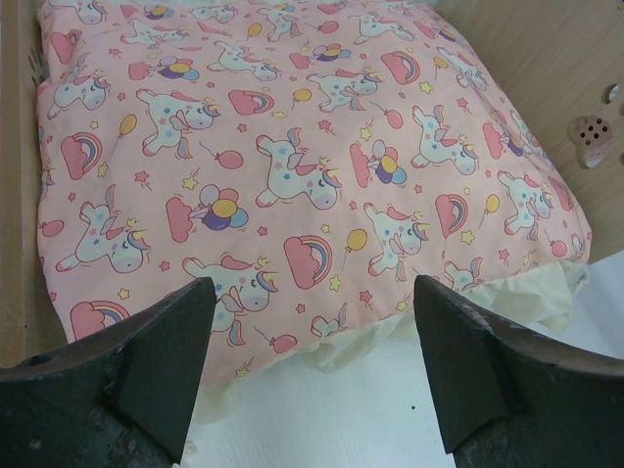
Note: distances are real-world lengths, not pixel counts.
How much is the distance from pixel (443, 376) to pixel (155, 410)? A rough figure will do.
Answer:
Going straight from pixel (443, 376) to pixel (155, 410) covers 8 centimetres.
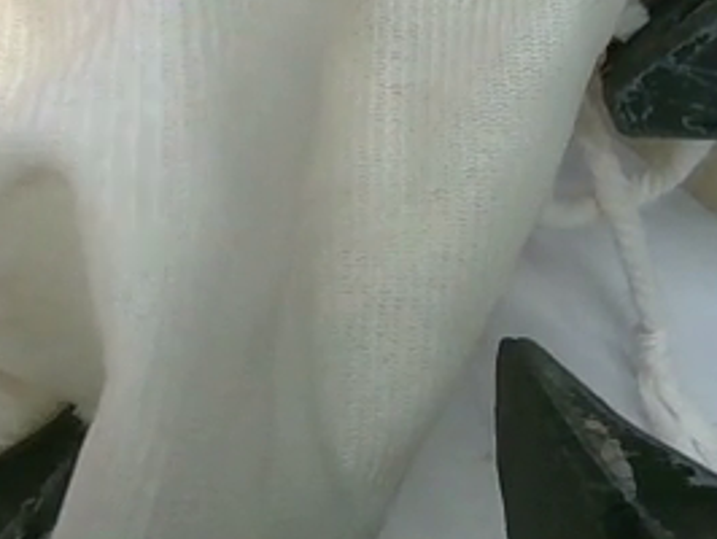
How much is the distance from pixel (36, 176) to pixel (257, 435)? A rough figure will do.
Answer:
Going straight from pixel (36, 176) to pixel (257, 435) covers 3 centimetres.
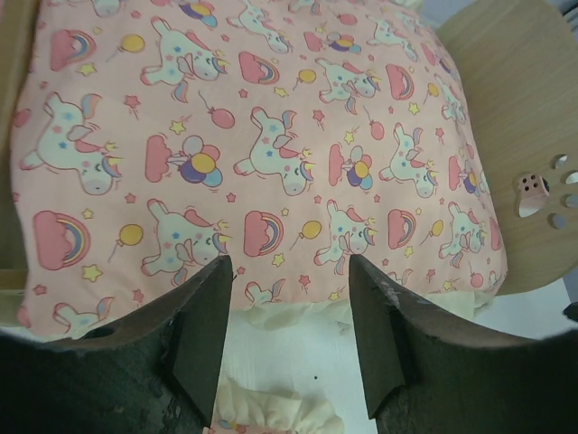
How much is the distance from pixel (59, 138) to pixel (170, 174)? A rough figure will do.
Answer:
Going straight from pixel (59, 138) to pixel (170, 174) covers 7 centimetres.
